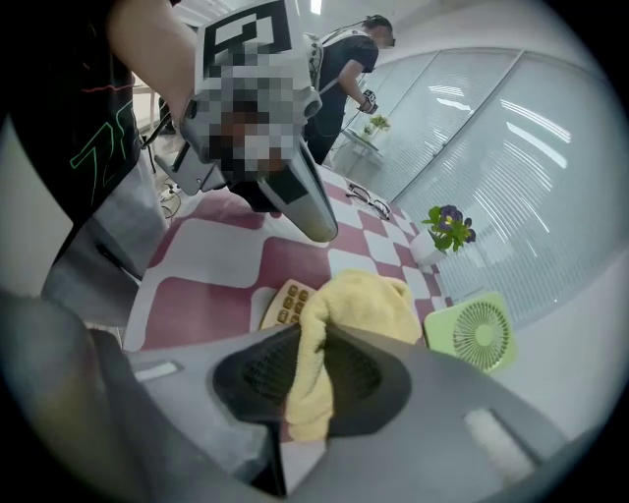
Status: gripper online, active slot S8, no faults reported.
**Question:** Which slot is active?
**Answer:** Slot S8

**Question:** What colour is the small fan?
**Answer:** Light green

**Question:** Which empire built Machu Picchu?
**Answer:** The Inca Empire built Machu Picchu in the 15th century.

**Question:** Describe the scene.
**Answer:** A gripper holds a soft cloth over a table with a checked tablecloth, where a fan, a potted plant, a pair of glasses and a keypad-like object also sit. Someone stands close by on the left with another handheld device, and a second person works in the background. Large glass panels with blinds line the right side of the room.

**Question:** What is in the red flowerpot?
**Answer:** The flowerpot is white, not red, and it holds a plant with purple flowers and green leaves.

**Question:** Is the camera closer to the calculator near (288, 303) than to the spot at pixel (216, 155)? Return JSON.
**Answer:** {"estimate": false}

